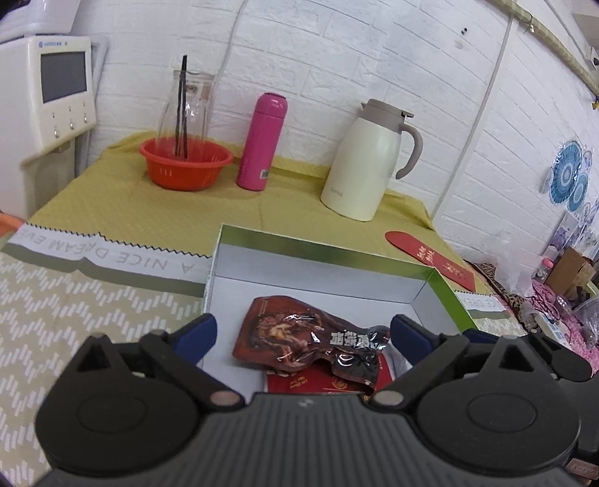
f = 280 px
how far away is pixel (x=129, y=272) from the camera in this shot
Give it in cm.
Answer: 25.9 centimeters, roughly.
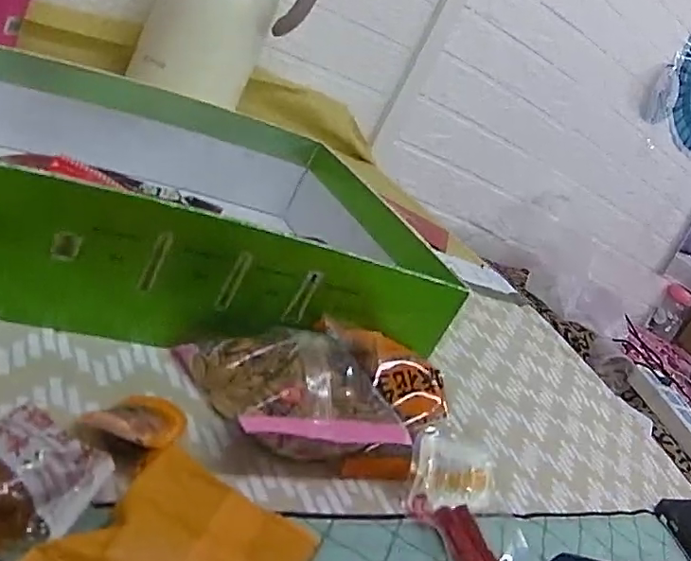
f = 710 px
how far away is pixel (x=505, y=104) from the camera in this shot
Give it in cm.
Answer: 108.5 centimeters, roughly.
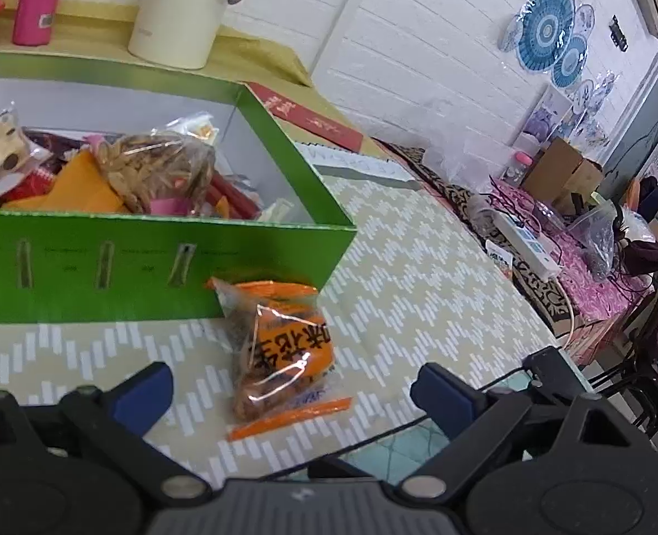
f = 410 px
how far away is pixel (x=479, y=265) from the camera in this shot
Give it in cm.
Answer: 44.7 centimeters, roughly.
